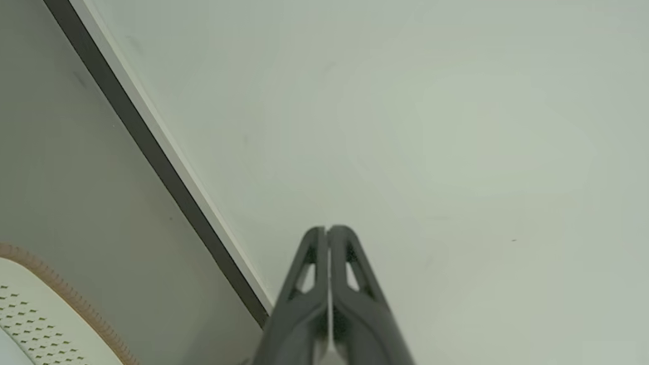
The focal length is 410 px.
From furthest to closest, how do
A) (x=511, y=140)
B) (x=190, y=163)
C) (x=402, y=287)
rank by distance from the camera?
(x=402, y=287) > (x=190, y=163) > (x=511, y=140)

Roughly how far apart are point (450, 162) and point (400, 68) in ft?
0.602

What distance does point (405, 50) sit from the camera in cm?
60.0

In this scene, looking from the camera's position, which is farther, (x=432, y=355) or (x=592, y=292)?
(x=432, y=355)

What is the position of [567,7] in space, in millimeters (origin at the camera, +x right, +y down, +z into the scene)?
(323, -234, 546)

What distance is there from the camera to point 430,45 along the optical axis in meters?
0.592

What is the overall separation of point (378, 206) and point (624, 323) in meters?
0.608

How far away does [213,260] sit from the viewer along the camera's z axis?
2.883 feet

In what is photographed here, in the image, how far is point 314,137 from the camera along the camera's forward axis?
693 millimetres

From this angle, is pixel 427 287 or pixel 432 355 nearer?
pixel 427 287

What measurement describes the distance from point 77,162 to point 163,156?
15.4cm

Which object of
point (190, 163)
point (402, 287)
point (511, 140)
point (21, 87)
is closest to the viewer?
point (21, 87)

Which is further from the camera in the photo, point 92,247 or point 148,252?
point 148,252

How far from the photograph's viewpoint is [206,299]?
82.9 cm

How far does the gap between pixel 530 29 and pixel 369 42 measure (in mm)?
221

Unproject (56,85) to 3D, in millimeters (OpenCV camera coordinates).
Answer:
(-405, -148, 608)

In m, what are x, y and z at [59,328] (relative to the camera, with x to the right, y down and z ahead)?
(-0.279, 0.153, 0.406)

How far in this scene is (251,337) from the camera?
0.944 meters

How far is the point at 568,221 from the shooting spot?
2.379 feet

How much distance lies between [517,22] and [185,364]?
2.558ft

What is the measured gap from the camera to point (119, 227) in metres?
0.661

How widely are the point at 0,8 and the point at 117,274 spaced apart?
41.3 cm

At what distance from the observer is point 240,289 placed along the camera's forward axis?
3.011 ft
